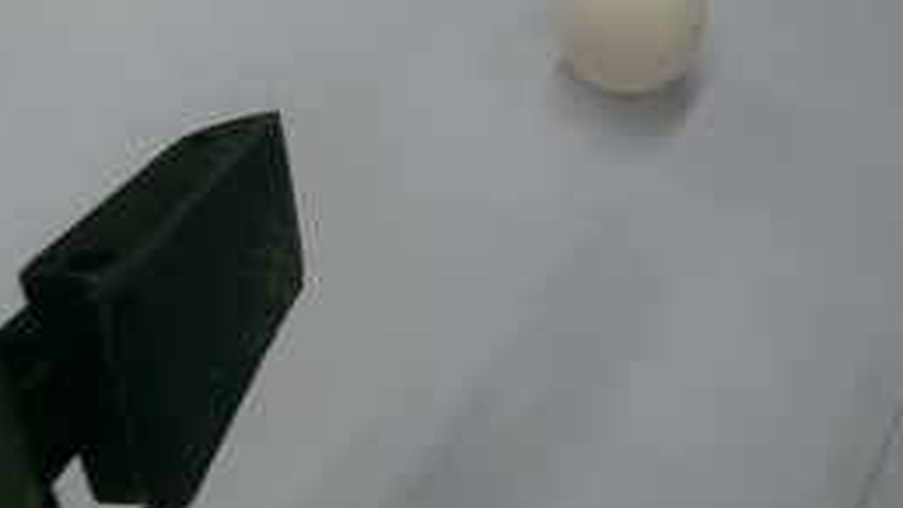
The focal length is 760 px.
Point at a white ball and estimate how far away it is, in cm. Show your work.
Position in the image: (628, 26)
Opposite edges: (558, 17), (705, 17)
Apparent size = 705 − 558 = 147 px
Real size ≈ 3.8 cm
Distance = focal length × real size ÷ apparent size = 760 × 3.8 ÷ 147 = 19.6 cm
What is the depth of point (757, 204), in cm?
20.0
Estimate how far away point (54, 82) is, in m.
0.201
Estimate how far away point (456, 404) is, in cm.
16.5
